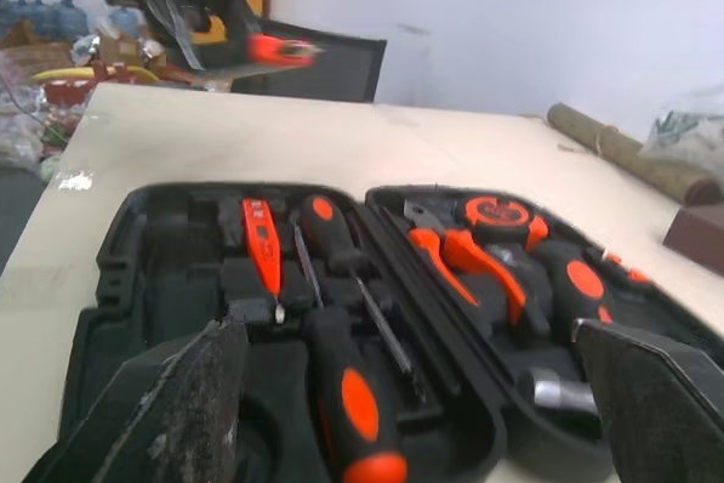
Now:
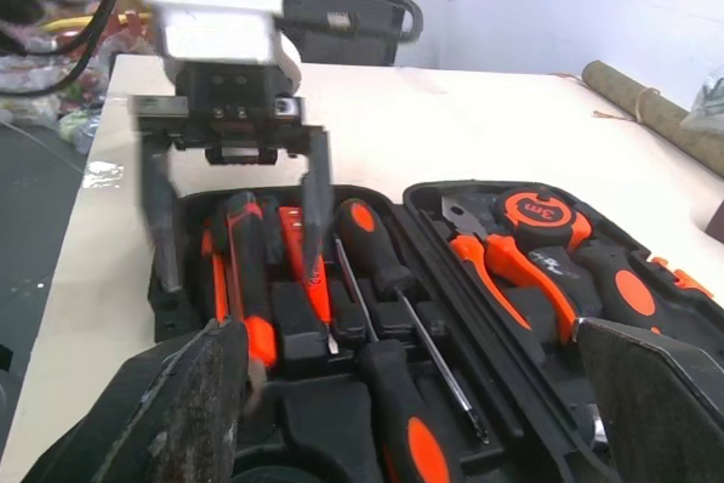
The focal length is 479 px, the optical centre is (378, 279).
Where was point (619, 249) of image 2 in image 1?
[573, 246]
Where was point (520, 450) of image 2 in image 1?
[459, 409]
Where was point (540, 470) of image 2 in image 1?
[477, 423]
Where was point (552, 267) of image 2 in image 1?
[506, 258]
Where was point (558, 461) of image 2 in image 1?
[492, 411]
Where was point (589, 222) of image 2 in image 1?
[547, 224]
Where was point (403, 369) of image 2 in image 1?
[345, 332]
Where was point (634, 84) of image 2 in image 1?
[594, 122]
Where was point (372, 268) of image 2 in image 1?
[327, 251]
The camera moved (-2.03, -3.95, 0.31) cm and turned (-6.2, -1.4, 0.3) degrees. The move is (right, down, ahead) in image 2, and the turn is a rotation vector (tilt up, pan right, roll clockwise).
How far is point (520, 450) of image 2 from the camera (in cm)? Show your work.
Match in image 1: (459, 409)
Lens distortion: small
With the camera's turn undone = (459, 409) rotated by (6.2, 1.4, -0.3) degrees = (470, 355)
Disparity in y = 355 - 450 = -95 px
Pixels from centre = 355 - 279 = 76 px
Depth = (focal length * move down - pixels from centre * move ahead) / disparity = (479 * (-3.95) - 76 * 0.31) / (-95) = (-1892.05 - 23.56) / (-95) = -1915.61 / (-95) = 20.2 cm
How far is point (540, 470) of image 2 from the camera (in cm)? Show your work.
Match in image 1: (477, 423)
Lens distortion: small
With the camera's turn undone = (477, 423) rotated by (6.2, 1.4, -0.3) degrees = (487, 368)
Disparity in y = 368 - 470 = -102 px
Pixels from centre = 368 - 279 = 89 px
Depth = (focal length * move down - pixels from centre * move ahead) / disparity = (479 * (-3.95) - 89 * 0.31) / (-102) = (-1892.05 - 27.59) / (-102) = -1919.64 / (-102) = 18.8 cm
